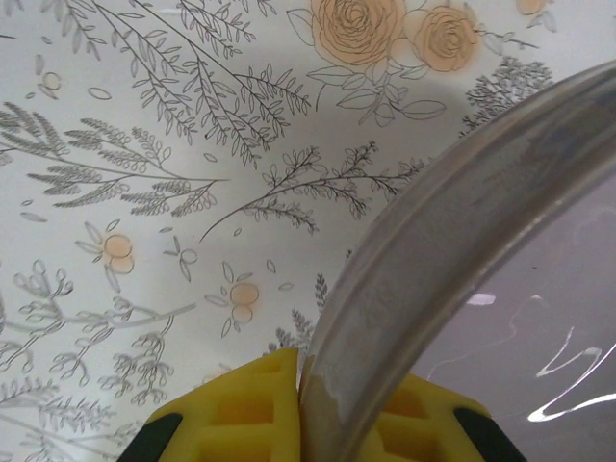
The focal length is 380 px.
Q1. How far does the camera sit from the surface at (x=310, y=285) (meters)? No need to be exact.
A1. 0.18 m.

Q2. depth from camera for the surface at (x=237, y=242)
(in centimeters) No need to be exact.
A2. 17 cm.

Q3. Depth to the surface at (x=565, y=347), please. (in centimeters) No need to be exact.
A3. 12 cm.

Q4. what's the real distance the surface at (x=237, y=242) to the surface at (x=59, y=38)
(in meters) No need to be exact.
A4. 0.10 m.

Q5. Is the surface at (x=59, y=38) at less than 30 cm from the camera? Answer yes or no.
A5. Yes.

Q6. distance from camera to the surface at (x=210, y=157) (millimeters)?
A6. 157 mm.

